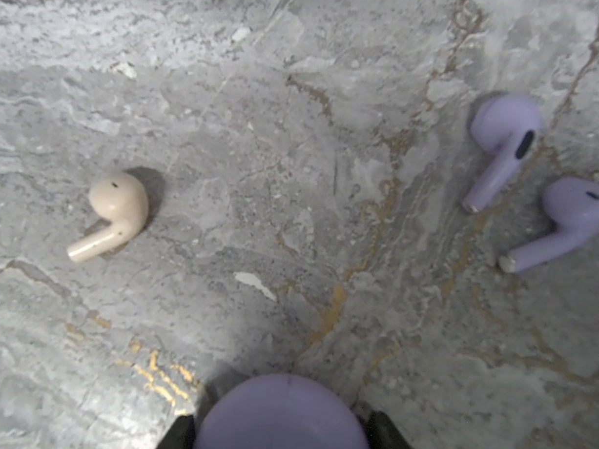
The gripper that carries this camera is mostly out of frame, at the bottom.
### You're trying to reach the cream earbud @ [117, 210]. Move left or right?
left

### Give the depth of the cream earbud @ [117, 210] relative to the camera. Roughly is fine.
10 cm

